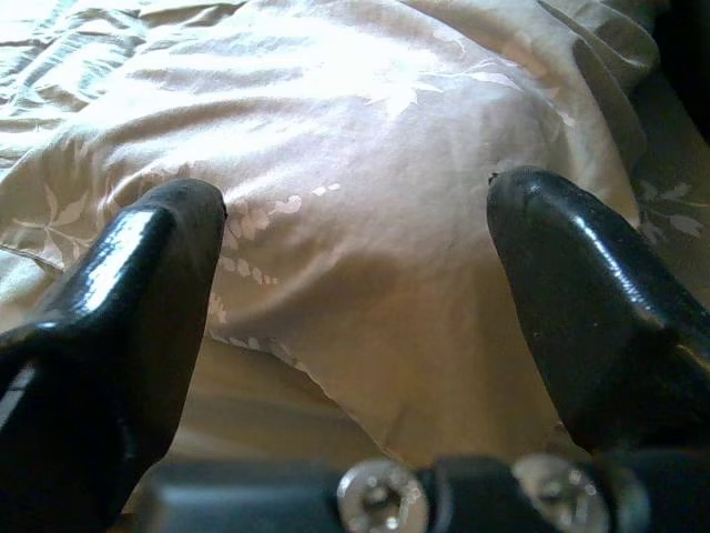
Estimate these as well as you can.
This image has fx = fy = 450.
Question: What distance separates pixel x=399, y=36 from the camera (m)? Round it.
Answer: Approximately 0.32 meters

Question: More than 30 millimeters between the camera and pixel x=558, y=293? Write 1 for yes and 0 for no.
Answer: 1

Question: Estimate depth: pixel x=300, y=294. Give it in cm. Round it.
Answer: Approximately 23 centimeters

